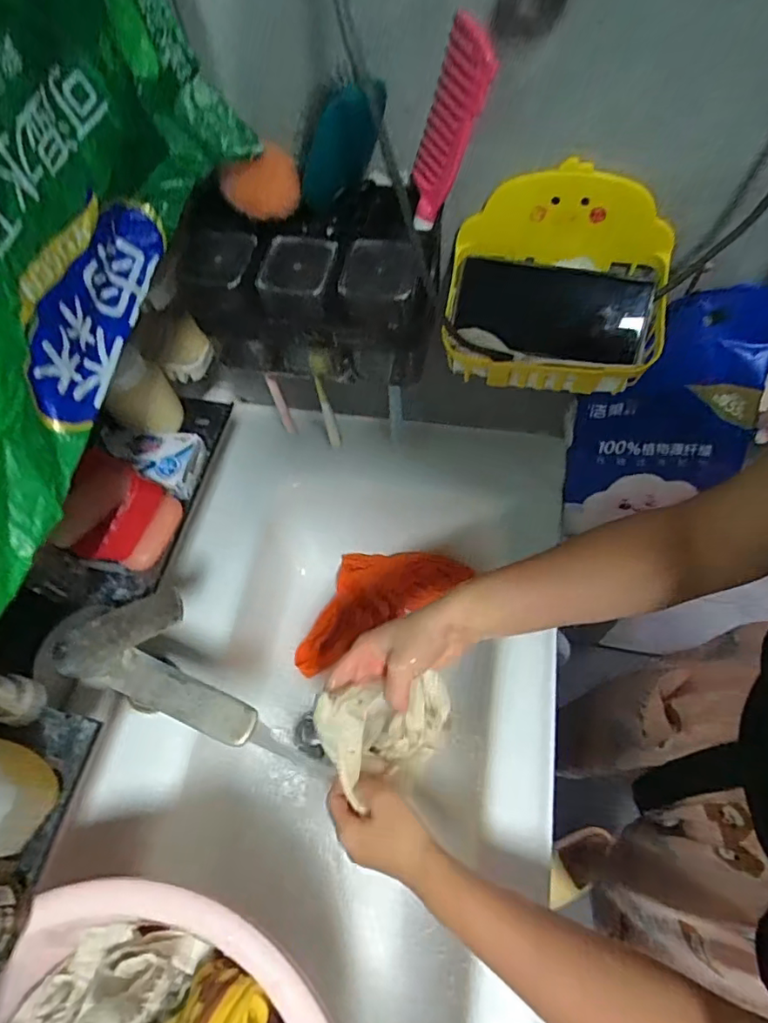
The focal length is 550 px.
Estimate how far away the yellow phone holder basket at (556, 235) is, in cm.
48.9
